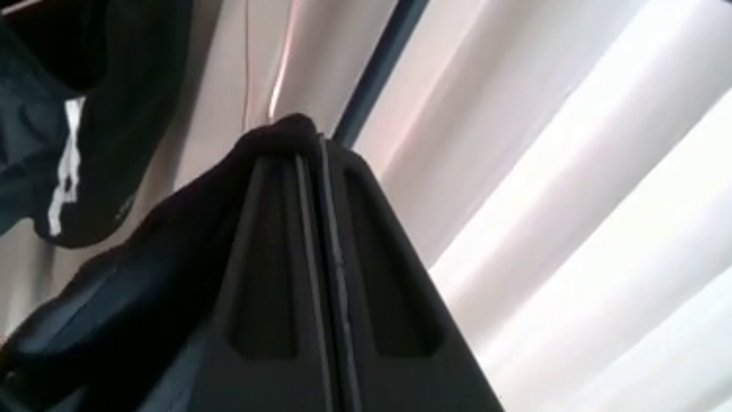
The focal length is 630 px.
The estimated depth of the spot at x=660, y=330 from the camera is 101.5 centimetres.
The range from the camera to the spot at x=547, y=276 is 92.6 centimetres.
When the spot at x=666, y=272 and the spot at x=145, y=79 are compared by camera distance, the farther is the spot at x=666, y=272.
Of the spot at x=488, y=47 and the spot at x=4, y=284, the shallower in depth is the spot at x=488, y=47.
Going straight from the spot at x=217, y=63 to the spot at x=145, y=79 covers 12.0 centimetres.
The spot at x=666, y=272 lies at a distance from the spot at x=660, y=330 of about 12.0 centimetres.
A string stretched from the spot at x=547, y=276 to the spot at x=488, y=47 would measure 33.6 centimetres.
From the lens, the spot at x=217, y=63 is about 73.0 centimetres away.
